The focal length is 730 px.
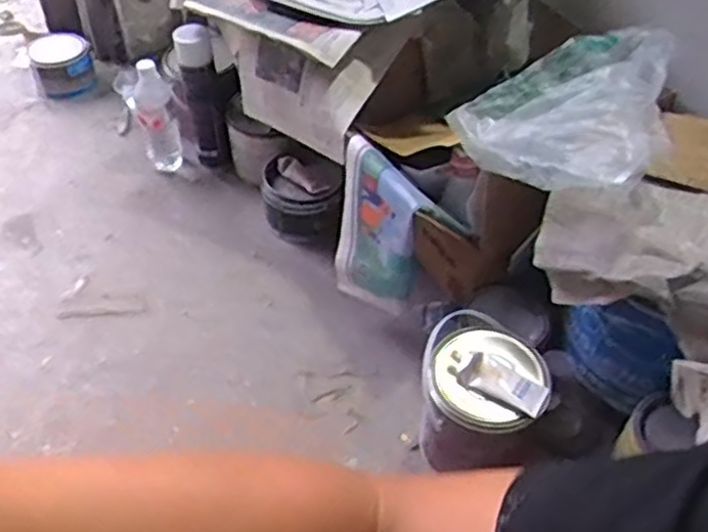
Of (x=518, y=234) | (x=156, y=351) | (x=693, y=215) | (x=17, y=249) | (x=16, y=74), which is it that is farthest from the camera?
(x=16, y=74)

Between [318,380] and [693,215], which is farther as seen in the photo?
[318,380]

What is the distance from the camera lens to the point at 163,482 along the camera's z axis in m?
0.251

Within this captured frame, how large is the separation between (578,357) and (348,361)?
343 millimetres

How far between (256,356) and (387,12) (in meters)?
0.557

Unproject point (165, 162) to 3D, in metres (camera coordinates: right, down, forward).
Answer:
(-0.373, -0.205, 1.451)

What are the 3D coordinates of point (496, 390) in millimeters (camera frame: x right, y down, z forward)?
(177, 154, 910)

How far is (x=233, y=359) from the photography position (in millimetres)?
1151

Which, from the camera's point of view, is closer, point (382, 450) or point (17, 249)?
point (382, 450)

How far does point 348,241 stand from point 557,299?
1.042 ft

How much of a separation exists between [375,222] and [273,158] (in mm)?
360

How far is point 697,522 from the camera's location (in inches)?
9.32

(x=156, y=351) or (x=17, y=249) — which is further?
(x=17, y=249)

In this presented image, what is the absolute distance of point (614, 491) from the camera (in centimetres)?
26.0

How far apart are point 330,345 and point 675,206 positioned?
539 millimetres

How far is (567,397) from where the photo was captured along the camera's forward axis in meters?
1.065

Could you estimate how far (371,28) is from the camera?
3.617 ft

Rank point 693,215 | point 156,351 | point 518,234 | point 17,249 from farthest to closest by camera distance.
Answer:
point 17,249 → point 156,351 → point 518,234 → point 693,215

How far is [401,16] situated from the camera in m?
1.072

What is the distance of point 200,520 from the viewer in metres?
0.246

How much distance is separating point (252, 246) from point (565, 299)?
1.852 ft

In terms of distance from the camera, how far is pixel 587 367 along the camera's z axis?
1.030 metres

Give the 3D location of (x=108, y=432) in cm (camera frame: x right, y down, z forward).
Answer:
(-36.6, 24.9, 109.8)
